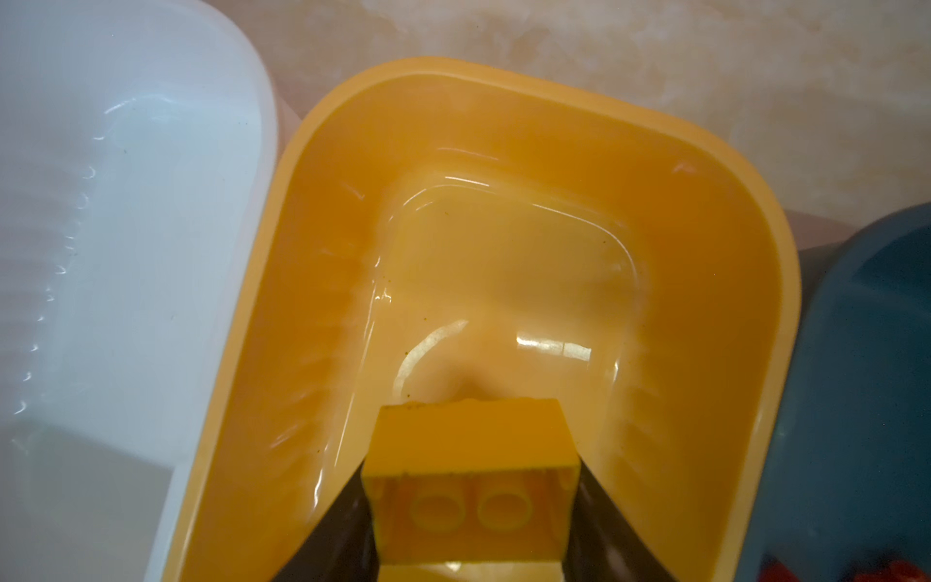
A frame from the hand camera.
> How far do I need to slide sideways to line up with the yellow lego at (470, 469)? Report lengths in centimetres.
0.1 to the right
